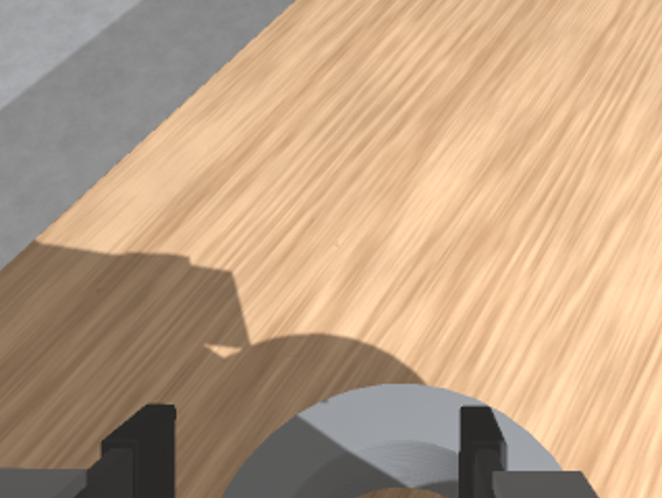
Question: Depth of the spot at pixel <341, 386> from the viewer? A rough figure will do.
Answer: About 29 cm.

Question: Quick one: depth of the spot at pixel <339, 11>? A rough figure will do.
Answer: Approximately 41 cm.

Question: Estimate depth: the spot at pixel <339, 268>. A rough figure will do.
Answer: Close to 32 cm.

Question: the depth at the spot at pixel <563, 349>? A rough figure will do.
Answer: About 29 cm.

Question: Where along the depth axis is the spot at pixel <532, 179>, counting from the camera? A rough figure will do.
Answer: That's 33 cm.

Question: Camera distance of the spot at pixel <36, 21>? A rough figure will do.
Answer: Its depth is about 193 cm.

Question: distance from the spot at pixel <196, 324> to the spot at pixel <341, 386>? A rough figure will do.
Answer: approx 7 cm

